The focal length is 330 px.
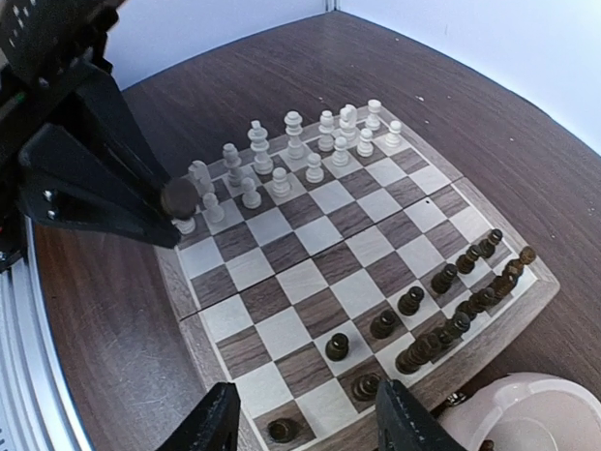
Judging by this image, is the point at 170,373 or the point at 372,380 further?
the point at 170,373

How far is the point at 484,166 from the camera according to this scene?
1.109 feet

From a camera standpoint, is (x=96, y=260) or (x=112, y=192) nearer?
(x=112, y=192)

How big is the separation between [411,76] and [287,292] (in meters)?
0.397

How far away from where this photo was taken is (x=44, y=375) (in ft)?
0.708

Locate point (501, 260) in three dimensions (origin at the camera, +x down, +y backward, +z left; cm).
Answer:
(3.0, -24.2, -17.1)

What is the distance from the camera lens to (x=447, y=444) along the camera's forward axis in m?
0.056

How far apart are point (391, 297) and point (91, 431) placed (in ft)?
0.872

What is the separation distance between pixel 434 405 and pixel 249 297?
0.152m

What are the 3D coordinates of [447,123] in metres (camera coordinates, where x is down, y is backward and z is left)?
(-0.133, -0.384, -0.191)

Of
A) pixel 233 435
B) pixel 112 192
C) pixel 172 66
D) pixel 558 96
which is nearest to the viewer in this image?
pixel 233 435

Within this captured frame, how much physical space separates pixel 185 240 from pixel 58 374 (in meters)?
0.177

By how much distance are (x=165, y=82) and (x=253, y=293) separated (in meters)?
0.420

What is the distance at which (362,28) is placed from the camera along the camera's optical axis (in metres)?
0.576

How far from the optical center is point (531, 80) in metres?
0.418

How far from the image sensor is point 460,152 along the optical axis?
35.2 centimetres

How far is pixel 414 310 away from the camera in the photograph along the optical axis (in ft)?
0.713

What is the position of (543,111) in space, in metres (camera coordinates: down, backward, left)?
(-0.185, -0.411, -0.396)

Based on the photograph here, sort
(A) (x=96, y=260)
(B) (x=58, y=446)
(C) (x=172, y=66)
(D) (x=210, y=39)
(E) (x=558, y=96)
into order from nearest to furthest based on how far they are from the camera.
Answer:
1. (B) (x=58, y=446)
2. (A) (x=96, y=260)
3. (E) (x=558, y=96)
4. (C) (x=172, y=66)
5. (D) (x=210, y=39)

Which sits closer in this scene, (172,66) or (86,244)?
(86,244)

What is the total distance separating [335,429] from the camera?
18.1 cm

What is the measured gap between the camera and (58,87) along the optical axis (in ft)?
0.316

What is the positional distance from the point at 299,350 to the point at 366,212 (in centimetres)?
12.8
